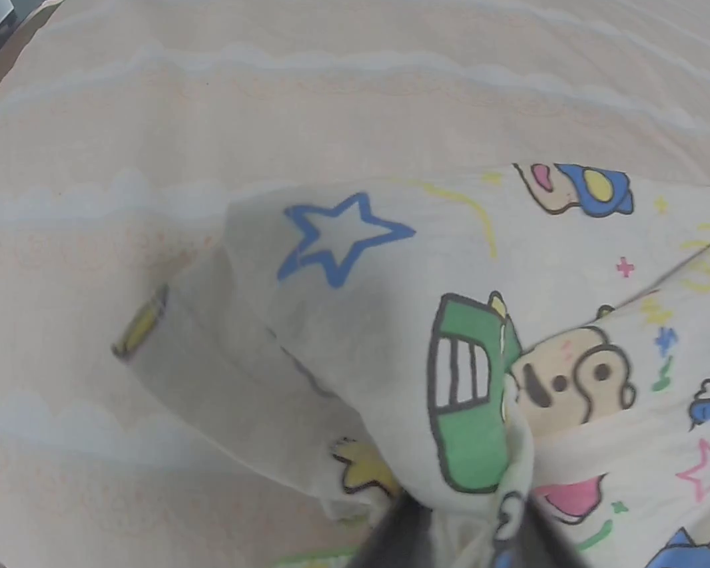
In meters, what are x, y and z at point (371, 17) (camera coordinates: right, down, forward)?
(0.000, -0.136, 0.154)

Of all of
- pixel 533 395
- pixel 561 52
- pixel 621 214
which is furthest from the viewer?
pixel 561 52

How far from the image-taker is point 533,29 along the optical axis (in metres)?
0.152

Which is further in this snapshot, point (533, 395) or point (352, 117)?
point (352, 117)

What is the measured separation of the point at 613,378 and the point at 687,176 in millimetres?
127

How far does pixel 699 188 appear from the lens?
0.103m

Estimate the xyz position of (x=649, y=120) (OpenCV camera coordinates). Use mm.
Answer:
(147, -90, 126)

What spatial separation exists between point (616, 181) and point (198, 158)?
155mm

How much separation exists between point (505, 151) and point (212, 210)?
10.6cm

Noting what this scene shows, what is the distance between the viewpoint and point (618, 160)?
11.6 centimetres

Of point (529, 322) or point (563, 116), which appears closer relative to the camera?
point (529, 322)

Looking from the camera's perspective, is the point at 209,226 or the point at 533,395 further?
the point at 209,226

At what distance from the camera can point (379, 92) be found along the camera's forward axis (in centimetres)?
13.1

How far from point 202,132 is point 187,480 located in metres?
0.116

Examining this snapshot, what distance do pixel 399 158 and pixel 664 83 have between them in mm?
193

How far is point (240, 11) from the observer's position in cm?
16.1

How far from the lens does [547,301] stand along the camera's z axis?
0.085 meters

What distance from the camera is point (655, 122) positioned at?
0.412 ft

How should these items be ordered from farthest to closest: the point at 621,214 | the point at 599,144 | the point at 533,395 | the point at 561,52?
1. the point at 561,52
2. the point at 599,144
3. the point at 621,214
4. the point at 533,395

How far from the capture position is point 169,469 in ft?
0.289

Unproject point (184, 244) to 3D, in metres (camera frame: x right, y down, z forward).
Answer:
(-0.055, -0.013, 0.111)

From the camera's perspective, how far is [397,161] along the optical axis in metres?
0.118

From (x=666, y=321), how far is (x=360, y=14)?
19.6cm
